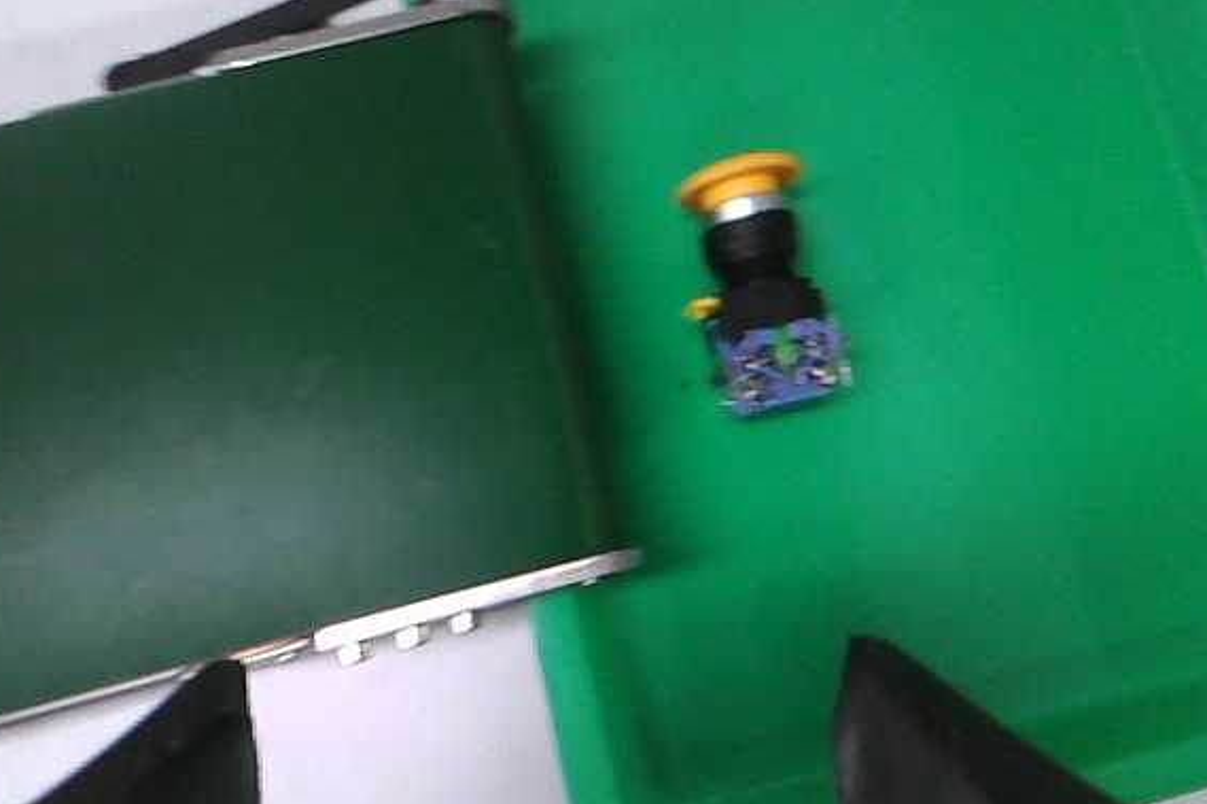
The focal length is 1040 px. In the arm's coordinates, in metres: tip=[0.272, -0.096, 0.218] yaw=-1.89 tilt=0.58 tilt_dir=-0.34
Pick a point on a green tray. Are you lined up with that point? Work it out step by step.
Green tray: pixel (1004, 505)
Spot straight below the gripper: (551, 702)
Gap right in the picture ≈ 0.140 m
Gap up in the picture ≈ 0.057 m
Picture right, in the arm's axes = (cos(yaw), sin(yaw)) = (cos(-1.89), sin(-1.89)) = (-0.314, -0.949)
Picture up, in the arm's axes = (-sin(yaw), cos(yaw)) = (0.949, -0.314)
Move = gap right × picture right + gap up × picture up = 0.140 × (-0.314, -0.949) + 0.057 × (0.949, -0.314) = (0.010, -0.151) m
Target = tip + move = (0.272, -0.096) + (0.010, -0.151) = (0.282, -0.247) m
Distance to move = √(0.010² + (-0.151)²) = 0.151 m
Lined up (within 0.02 m)? 0.151 ≥ 0.02, so no
